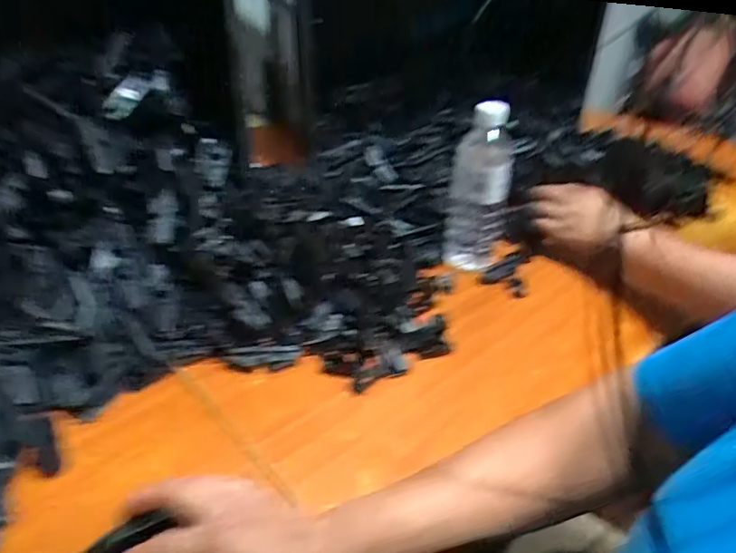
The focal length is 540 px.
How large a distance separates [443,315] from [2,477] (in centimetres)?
45.2

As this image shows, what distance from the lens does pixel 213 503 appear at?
0.375m

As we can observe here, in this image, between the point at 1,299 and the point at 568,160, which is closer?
the point at 1,299

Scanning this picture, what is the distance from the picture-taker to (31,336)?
50.3 centimetres

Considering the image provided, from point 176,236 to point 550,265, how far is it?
19.45 inches

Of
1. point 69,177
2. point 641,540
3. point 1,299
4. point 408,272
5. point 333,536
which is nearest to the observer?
point 641,540

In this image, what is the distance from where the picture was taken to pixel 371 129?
1.128 m

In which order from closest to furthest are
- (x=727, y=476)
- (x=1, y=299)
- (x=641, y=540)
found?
(x=727, y=476)
(x=641, y=540)
(x=1, y=299)

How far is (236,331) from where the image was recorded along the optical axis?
1.849 ft

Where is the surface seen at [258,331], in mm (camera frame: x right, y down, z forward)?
(-114, 57, 568)

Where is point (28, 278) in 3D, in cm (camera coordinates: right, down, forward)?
(-32.5, 0.2, 52.2)

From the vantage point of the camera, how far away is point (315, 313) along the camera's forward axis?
0.603m

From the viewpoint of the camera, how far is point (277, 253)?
627mm

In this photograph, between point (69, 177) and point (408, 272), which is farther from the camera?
point (408, 272)

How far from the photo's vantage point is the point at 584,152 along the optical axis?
1067mm

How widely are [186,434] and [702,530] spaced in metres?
0.398

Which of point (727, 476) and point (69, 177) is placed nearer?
point (727, 476)

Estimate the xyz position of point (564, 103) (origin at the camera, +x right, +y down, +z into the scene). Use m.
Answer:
(0.456, -0.400, 1.265)

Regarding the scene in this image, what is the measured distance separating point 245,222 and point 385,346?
0.730 ft

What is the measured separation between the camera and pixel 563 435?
1.219 feet

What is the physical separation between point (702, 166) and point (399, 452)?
981 mm

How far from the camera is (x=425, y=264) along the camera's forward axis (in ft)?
2.425

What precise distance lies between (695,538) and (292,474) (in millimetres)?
296
